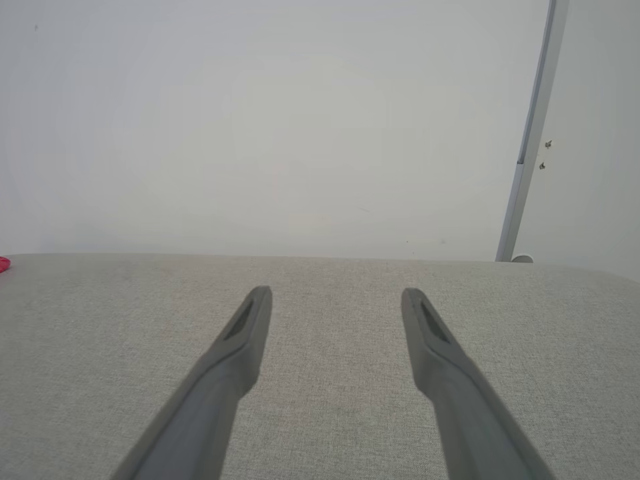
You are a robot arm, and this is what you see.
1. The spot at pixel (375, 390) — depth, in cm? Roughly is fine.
25 centimeters
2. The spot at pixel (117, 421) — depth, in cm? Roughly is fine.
25 centimeters
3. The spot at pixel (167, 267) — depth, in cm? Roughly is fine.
45 centimeters
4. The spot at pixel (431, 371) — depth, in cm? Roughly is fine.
8 centimeters
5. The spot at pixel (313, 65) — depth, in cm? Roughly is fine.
50 centimeters
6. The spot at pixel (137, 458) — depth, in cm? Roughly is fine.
6 centimeters
